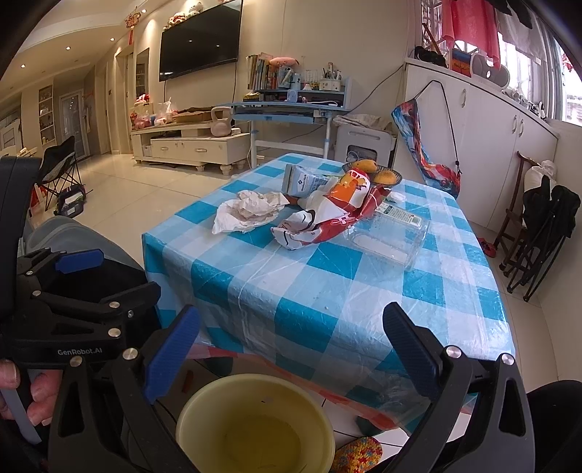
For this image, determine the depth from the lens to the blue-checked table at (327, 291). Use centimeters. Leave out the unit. 20.9
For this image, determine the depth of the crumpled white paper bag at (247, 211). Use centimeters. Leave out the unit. 28.2
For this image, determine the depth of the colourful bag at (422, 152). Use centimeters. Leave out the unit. 104.7
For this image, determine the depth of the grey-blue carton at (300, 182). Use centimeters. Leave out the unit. 31.0
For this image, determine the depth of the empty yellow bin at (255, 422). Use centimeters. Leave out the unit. 37.3
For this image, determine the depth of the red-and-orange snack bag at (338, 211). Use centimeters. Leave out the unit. 21.9
